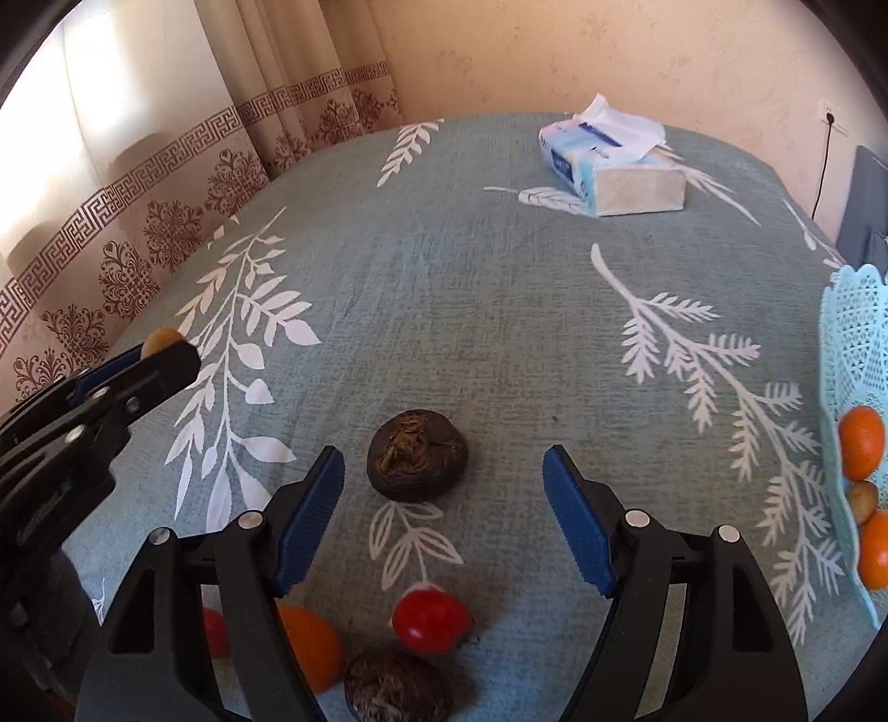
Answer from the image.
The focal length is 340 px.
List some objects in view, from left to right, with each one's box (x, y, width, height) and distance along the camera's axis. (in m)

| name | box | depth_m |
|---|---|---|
| red cherry tomato | [391, 589, 82, 66] | 0.089 |
| tissue pack | [539, 116, 146, 101] | 0.198 |

